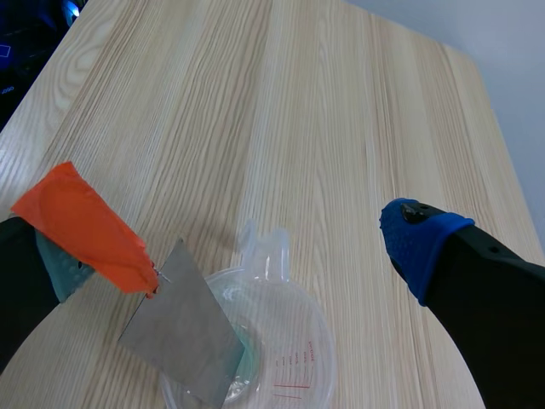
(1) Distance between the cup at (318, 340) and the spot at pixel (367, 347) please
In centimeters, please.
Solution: about 11.6 cm
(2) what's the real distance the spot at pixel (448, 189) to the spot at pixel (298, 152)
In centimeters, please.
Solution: about 20.4 cm
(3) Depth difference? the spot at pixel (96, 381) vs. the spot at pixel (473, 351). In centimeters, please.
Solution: about 13.7 cm
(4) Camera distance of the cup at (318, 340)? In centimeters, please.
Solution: about 19.6 cm
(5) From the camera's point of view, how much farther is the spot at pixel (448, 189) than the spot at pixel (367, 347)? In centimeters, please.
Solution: about 13.0 cm
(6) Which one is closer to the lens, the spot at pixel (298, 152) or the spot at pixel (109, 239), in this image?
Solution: the spot at pixel (109, 239)
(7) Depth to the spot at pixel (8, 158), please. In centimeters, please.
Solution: about 26.2 cm
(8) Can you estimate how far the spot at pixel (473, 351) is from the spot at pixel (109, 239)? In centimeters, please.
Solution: about 9.1 cm
